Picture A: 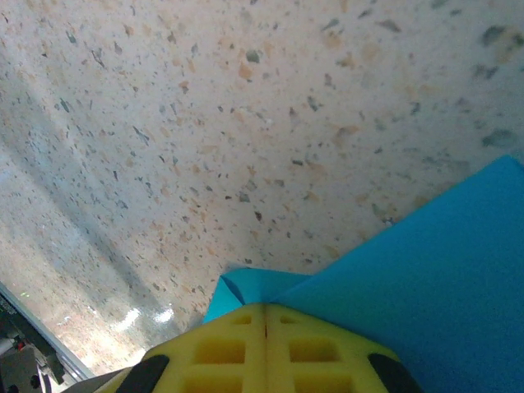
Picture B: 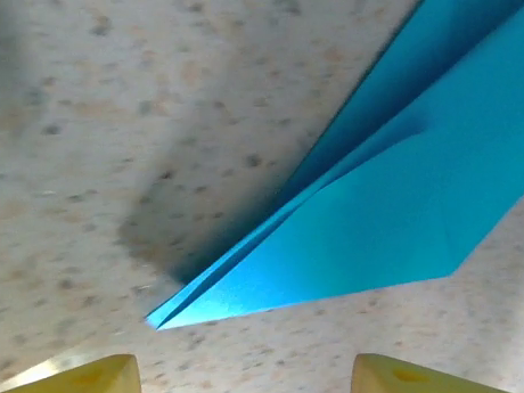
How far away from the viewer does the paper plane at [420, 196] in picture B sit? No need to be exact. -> Looks like 144 mm.
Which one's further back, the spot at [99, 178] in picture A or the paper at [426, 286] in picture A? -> The spot at [99, 178] in picture A is the farther one.
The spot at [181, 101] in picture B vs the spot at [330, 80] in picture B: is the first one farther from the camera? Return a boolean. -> False
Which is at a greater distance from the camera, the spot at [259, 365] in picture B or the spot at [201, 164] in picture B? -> The spot at [259, 365] in picture B, it's more distant.
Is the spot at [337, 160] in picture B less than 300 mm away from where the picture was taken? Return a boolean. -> True
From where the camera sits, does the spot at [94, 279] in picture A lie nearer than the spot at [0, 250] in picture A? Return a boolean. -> True
